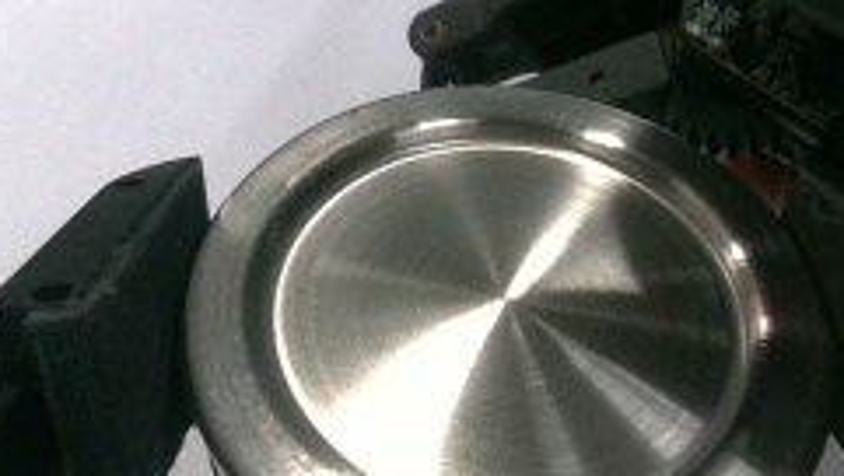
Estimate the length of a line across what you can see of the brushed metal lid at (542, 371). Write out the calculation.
Actual size ~ 6.6 cm
Endpoints: (205, 428), (823, 325)
Apparent size = sqrt((823 - 205)**2 + (428 - 325)**2) = 627 px
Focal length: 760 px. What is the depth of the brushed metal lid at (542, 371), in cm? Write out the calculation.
Distance = focal length * actual size / apparent size = 760 * 6.6 / 627 = 8.0 cm
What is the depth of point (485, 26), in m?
0.143
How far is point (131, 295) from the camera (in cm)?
7.6
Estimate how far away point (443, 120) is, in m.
0.098
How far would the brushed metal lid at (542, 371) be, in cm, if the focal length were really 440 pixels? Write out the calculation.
Distance = focal length * actual size / apparent size = 440 * 6.6 / 627 = 4.6 cm
